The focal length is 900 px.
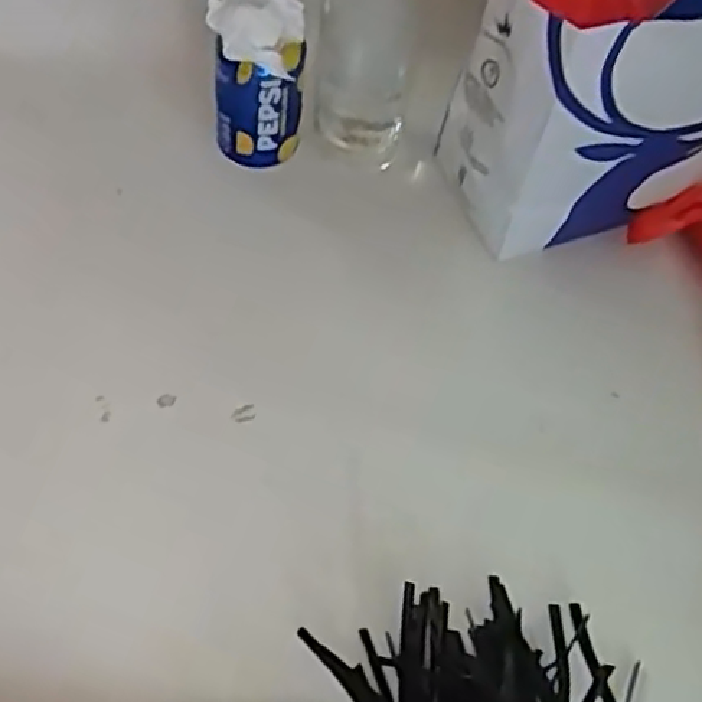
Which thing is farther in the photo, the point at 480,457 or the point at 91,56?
the point at 91,56

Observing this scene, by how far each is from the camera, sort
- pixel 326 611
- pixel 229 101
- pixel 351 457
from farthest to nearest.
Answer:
pixel 229 101
pixel 351 457
pixel 326 611

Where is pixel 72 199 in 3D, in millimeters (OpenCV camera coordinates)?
(-215, -116, 687)

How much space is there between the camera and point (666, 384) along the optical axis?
2.159 ft

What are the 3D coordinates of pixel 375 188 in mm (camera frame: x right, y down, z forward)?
(19, -130, 730)

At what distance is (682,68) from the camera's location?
1.877ft

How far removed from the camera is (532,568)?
1.863ft

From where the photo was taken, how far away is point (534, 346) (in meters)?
0.656

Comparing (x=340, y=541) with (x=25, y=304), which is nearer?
(x=340, y=541)

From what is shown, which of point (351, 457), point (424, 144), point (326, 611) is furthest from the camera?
point (424, 144)

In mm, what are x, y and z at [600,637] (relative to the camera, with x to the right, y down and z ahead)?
(152, 177, 554)

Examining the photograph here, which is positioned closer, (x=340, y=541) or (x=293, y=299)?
(x=340, y=541)

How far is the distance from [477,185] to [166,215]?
0.760ft

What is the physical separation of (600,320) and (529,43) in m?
0.217

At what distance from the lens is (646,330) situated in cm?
68.2

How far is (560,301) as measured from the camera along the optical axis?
0.682 m

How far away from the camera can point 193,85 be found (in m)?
0.719

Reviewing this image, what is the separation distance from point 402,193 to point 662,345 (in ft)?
0.747

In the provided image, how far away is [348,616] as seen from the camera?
537mm

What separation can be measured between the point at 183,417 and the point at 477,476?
20.0cm

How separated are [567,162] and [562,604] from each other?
291 mm

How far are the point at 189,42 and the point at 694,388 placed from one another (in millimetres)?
466

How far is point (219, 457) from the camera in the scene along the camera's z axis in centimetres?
59.2
